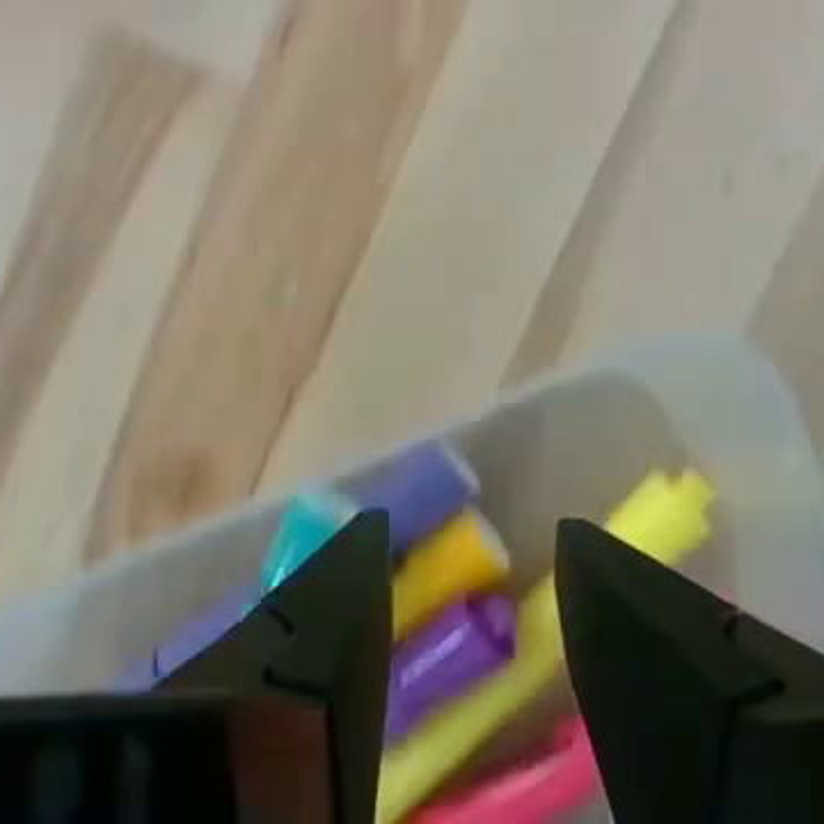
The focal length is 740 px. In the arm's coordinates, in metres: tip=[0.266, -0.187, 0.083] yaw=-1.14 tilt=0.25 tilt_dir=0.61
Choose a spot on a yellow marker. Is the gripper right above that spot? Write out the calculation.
Yellow marker: at (456, 564)
Going straight down, the gripper lands at: (470, 469)
Error right in the image ≈ -0.003 m
Error up in the image ≈ -0.021 m
Image right, in the arm's axes = (cos(yaw), sin(yaw)) = (cos(-1.14), sin(-1.14)) = (0.418, -0.909)
Image up, in the arm's axes = (-sin(yaw), cos(yaw)) = (0.909, 0.418)
Move = error right × image right + error up × image up = -0.003 × (0.418, -0.909) + (-0.021) × (0.909, 0.418) = (-0.020, -0.006) m
Goal = tip + move = (0.266, -0.187) + (-0.020, -0.006) = (0.246, -0.193) m
Length of the move = √((-0.020)² + (-0.006)²) = 0.021 m
Lined up (within 0.02 m)? 0.021 ≥ 0.02, so no
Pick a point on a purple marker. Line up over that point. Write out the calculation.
Purple marker: at (461, 648)
Going straight down, the gripper lands at: (470, 469)
Error right in the image ≈ -0.002 m
Error up in the image ≈ -0.039 m
Image right, in the arm's axes = (cos(yaw), sin(yaw)) = (cos(-1.14), sin(-1.14)) = (0.418, -0.909)
Image up, in the arm's axes = (-sin(yaw), cos(yaw)) = (0.909, 0.418)
Move = error right × image right + error up × image up = -0.002 × (0.418, -0.909) + (-0.039) × (0.909, 0.418) = (-0.036, -0.014) m
Goal = tip + move = (0.266, -0.187) + (-0.036, -0.014) = (0.230, -0.201) m
Length of the move = √((-0.036)² + (-0.014)²) = 0.039 m
Lined up before moving (within 0.02 m)? 0.039 ≥ 0.02, so no
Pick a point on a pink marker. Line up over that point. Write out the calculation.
Pink marker: at (548, 788)
Going straight down, the gripper lands at: (470, 469)
Error right in the image ≈ 0.019 m
Error up in the image ≈ -0.075 m
Image right, in the arm's axes = (cos(yaw), sin(yaw)) = (cos(-1.14), sin(-1.14)) = (0.418, -0.909)
Image up, in the arm's axes = (-sin(yaw), cos(yaw)) = (0.909, 0.418)
Move = error right × image right + error up × image up = 0.019 × (0.418, -0.909) + (-0.075) × (0.909, 0.418) = (-0.060, -0.049) m
Goal = tip + move = (0.266, -0.187) + (-0.060, -0.049) = (0.206, -0.236) m
Length of the move = √((-0.060)² + (-0.049)²) = 0.077 m
Lined up before moving (within 0.02 m)? 0.077 ≥ 0.02, so no
